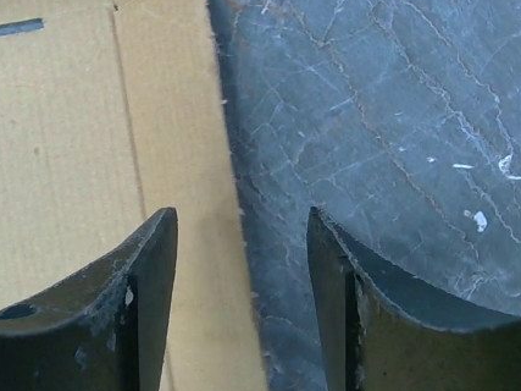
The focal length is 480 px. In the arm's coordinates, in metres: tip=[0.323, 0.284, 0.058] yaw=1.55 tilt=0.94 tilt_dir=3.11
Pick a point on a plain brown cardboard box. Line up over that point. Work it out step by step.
Plain brown cardboard box: pixel (18, 150)
Spot straight below the gripper: (241, 215)
Error right in the picture: about -0.091 m
Error up in the picture: about 0.027 m
Picture right, in the arm's axes = (cos(yaw), sin(yaw)) = (cos(1.55), sin(1.55)) = (0.021, 1.000)
Picture up, in the arm's axes = (-sin(yaw), cos(yaw)) = (-1.000, 0.021)
Move = error right * picture right + error up * picture up = -0.091 * (0.021, 1.000) + 0.027 * (-1.000, 0.021) = (-0.029, -0.090) m
Target = tip + move = (0.323, 0.284) + (-0.029, -0.090) = (0.294, 0.194) m
Length of the move = sqrt((-0.029)^2 + (-0.090)^2) = 0.095 m
Lined up already (within 0.02 m)? 0.095 >= 0.02, so no
